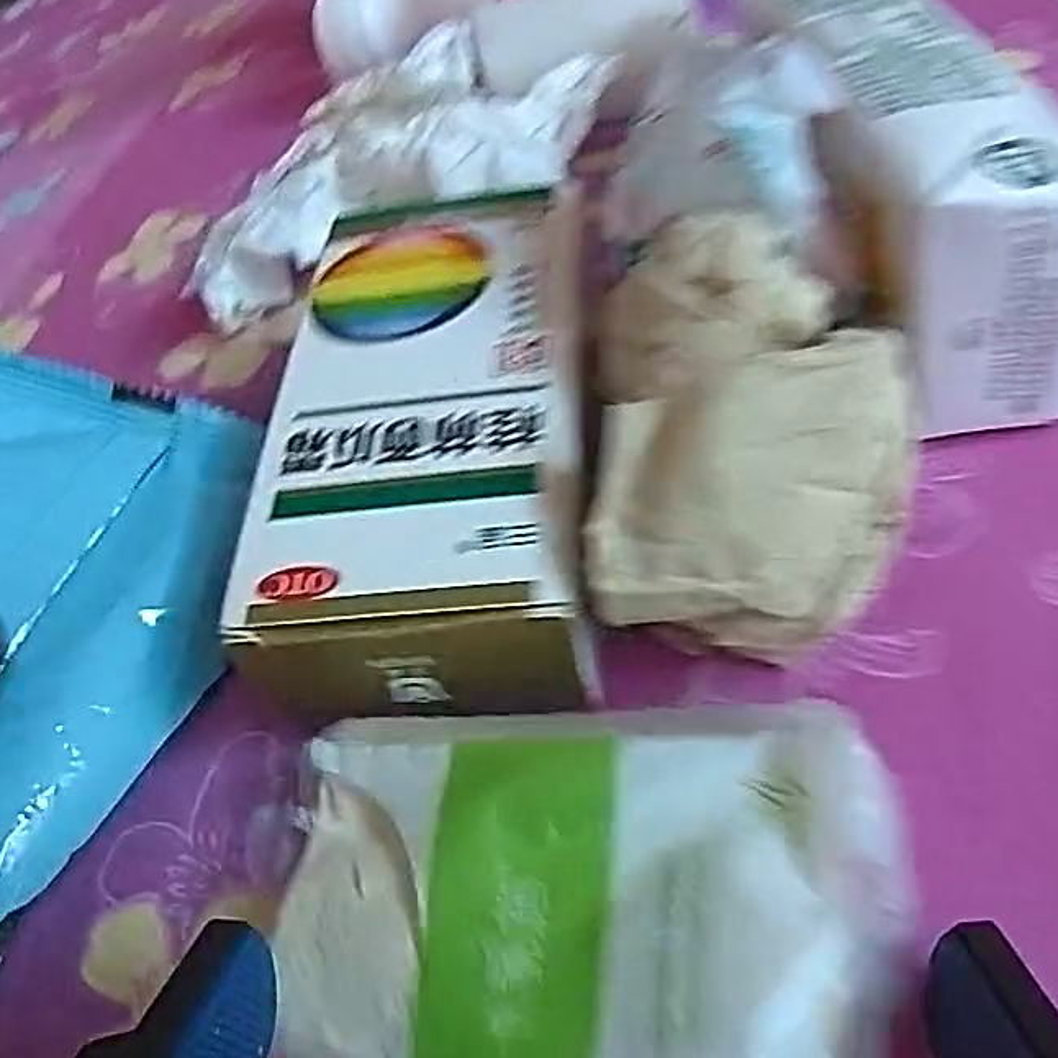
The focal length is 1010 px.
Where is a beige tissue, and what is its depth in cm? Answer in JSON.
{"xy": [752, 498], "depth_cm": 12.0}
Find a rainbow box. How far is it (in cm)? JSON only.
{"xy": [406, 565], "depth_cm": 13.5}
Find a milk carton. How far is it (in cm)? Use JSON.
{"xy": [998, 210], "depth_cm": 11.9}
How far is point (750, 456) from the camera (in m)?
0.120
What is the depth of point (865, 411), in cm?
12.0
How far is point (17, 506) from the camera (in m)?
0.162
